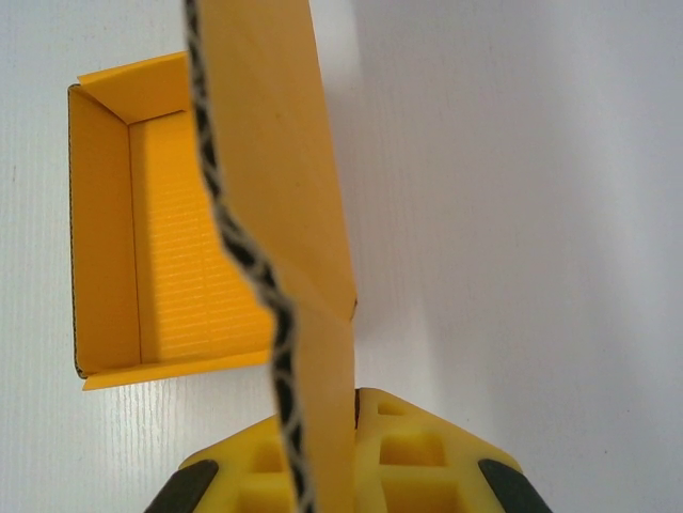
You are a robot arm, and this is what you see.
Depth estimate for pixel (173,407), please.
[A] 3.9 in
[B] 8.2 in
B
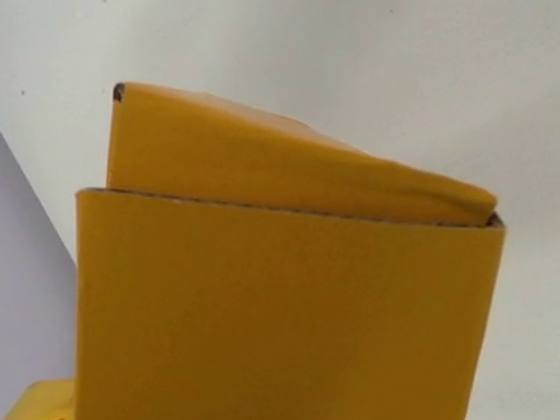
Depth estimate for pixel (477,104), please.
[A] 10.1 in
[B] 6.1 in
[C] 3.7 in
A
